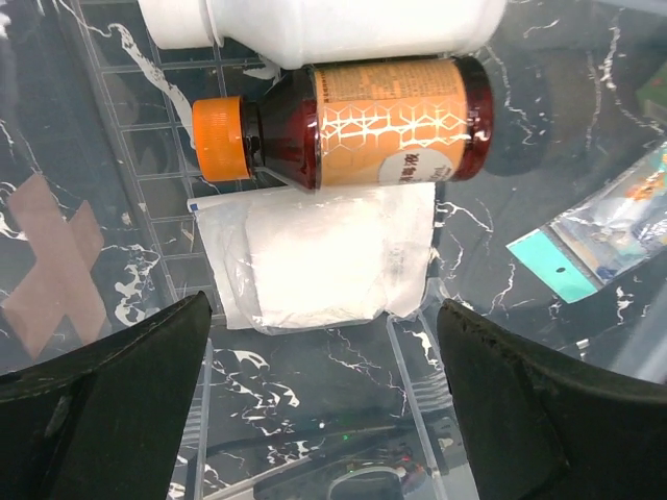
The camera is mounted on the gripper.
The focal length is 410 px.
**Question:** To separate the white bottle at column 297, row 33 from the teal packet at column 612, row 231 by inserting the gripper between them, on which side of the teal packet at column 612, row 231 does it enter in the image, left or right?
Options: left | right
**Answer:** left

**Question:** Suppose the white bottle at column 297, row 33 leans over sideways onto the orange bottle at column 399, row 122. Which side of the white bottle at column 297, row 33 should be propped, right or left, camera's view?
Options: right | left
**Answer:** right

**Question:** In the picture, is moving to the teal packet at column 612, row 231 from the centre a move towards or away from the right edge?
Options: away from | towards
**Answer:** towards

